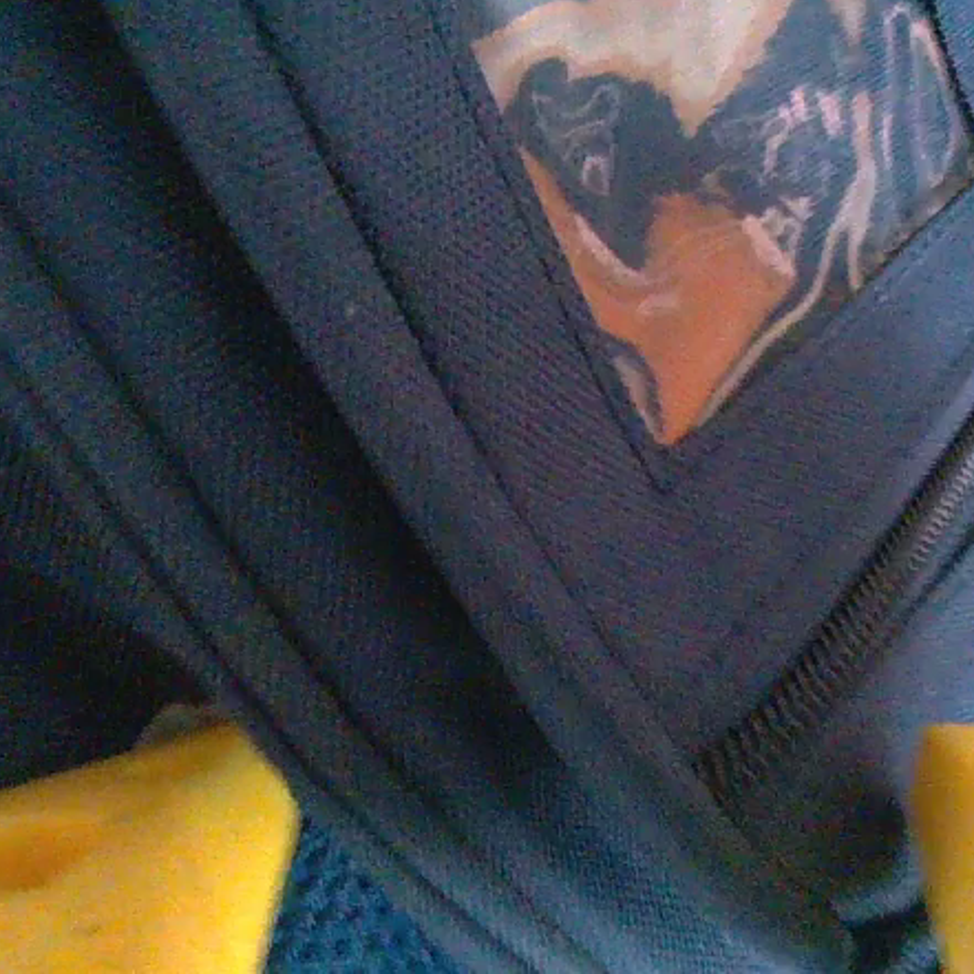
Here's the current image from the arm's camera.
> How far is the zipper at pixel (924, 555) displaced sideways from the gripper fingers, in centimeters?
Right: 4.6 centimetres.
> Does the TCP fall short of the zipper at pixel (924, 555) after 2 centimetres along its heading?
Yes.
